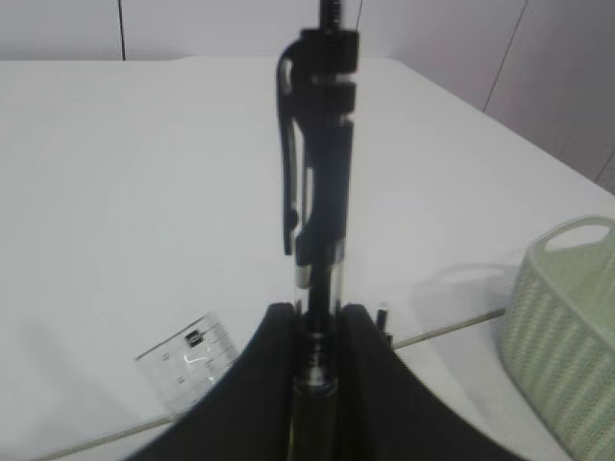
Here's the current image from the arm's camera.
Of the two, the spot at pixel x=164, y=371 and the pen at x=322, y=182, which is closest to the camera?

The pen at x=322, y=182

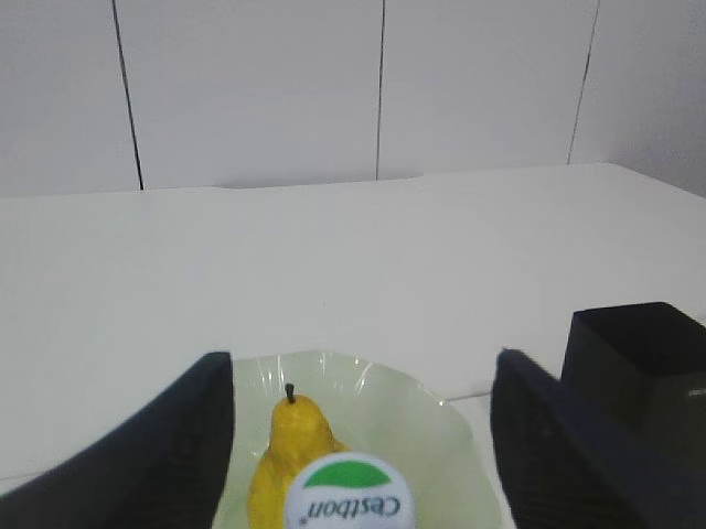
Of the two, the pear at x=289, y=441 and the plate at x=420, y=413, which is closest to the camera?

The pear

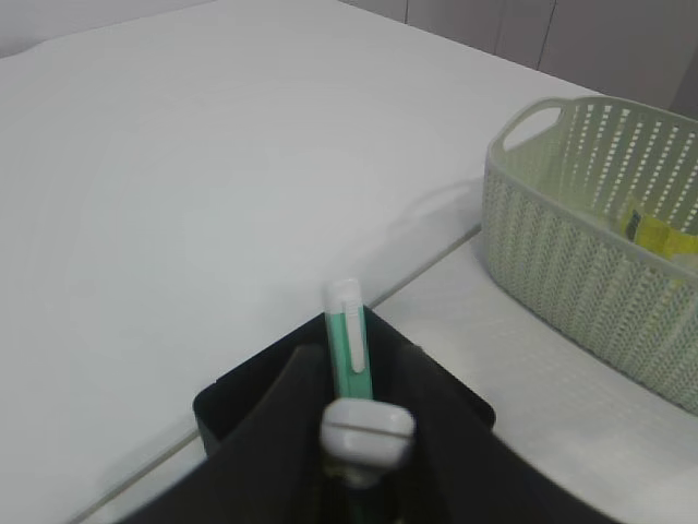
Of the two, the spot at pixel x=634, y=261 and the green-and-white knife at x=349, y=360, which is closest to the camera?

The green-and-white knife at x=349, y=360

